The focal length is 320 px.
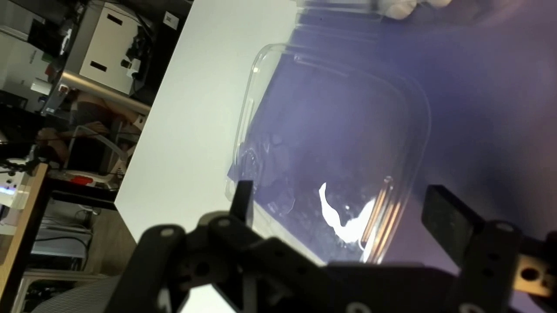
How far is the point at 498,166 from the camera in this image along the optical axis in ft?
0.51

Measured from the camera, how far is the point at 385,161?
0.20m

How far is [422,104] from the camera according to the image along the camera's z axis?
0.19 meters

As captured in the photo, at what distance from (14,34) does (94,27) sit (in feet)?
7.56

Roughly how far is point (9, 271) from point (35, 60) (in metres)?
2.84

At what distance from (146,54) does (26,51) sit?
2549 mm

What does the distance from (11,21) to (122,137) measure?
2.23m

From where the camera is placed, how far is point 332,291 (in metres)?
0.07

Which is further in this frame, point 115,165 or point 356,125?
point 115,165

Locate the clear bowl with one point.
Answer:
(336, 7)

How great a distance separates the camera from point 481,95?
0.551ft

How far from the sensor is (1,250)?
4.402 ft

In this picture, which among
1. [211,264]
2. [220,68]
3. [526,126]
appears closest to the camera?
[211,264]

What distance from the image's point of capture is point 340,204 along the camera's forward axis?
218mm

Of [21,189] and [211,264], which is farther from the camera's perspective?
[21,189]

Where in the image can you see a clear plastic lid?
(339,117)

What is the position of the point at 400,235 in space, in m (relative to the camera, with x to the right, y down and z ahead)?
(0.068, 0.044, 0.182)

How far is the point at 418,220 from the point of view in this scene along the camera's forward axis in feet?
0.58

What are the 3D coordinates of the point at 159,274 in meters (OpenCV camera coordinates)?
(-0.033, 0.032, 0.088)
